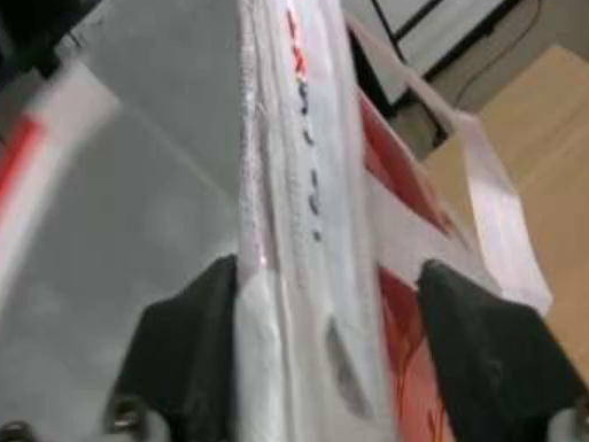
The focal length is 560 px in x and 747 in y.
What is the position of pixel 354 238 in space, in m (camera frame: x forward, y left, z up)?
(0.113, -0.012, -0.003)

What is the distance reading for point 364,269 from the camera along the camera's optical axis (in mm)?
111

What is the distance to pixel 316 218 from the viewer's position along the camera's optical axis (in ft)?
0.364

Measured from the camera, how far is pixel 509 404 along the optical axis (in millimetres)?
86

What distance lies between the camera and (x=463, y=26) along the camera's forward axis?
2722 millimetres

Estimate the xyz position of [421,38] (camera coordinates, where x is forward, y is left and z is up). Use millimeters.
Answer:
(2724, -600, 644)

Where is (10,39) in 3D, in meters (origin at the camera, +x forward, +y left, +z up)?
(0.948, 0.483, 0.229)

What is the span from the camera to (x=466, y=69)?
262.2cm

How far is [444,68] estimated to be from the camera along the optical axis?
9.114 ft

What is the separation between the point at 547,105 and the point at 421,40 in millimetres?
2222

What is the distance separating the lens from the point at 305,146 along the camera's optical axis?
4.59 inches

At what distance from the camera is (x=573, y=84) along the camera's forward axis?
1.940 feet

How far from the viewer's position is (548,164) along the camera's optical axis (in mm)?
536
